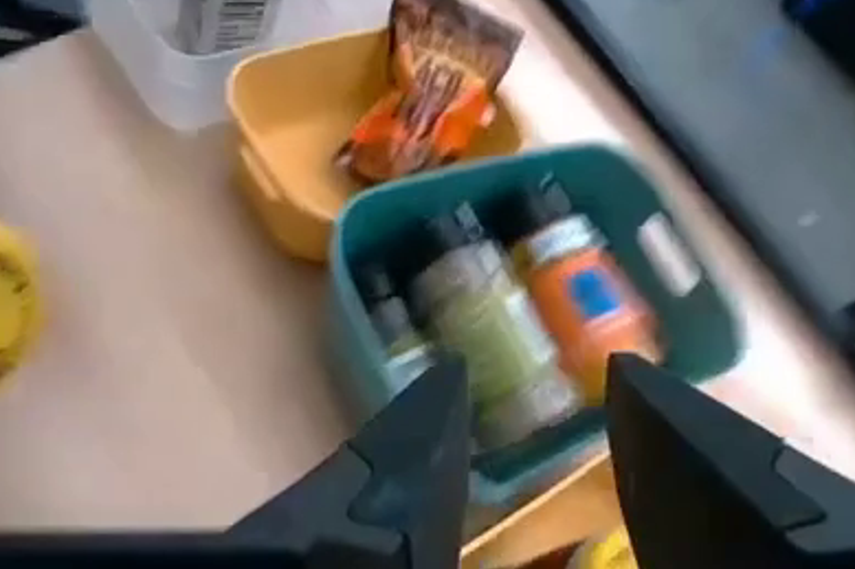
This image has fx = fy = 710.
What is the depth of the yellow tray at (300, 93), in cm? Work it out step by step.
Physical size: about 11.4 cm
Opposite edges: (307, 45), (307, 258)
Size in the image = 258 - 45 = 213 px
Distance from the camera = focal length * physical size / size in the image = 710 * 11.4 / 213 = 38.0 cm
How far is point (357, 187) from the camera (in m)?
0.41
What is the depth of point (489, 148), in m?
0.42
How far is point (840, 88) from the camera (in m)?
2.76
